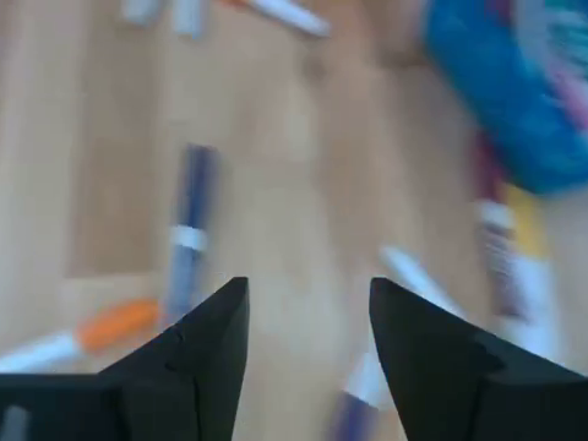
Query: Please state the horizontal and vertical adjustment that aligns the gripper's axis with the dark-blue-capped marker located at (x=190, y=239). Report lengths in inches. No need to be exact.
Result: Left 2 inches, down 1 inch.
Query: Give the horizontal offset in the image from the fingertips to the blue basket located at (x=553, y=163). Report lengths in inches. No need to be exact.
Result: Right 5 inches.
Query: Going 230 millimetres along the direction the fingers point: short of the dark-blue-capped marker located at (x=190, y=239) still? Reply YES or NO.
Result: NO.
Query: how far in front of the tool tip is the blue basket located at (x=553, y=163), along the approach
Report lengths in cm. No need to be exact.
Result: About 9 centimetres.
